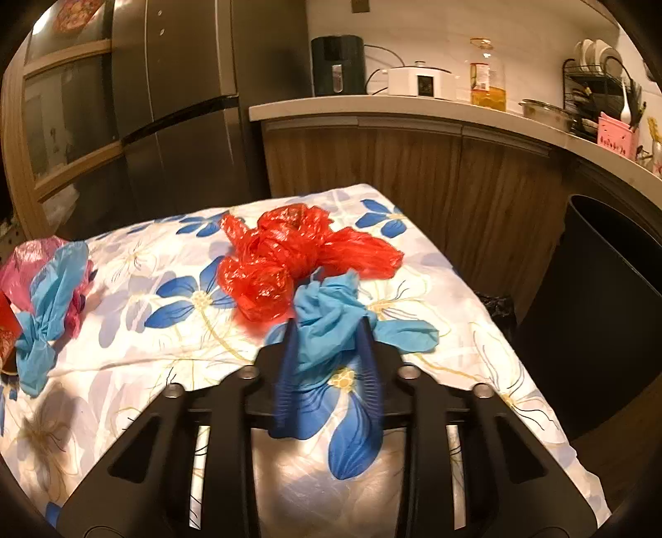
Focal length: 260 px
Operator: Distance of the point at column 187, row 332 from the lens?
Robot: 14.6 cm.
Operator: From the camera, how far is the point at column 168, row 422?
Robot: Its depth is about 5.0 cm.
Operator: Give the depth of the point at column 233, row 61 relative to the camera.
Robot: I'd say 53.1 cm.
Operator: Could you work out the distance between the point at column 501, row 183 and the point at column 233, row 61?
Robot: roughly 86.9 cm
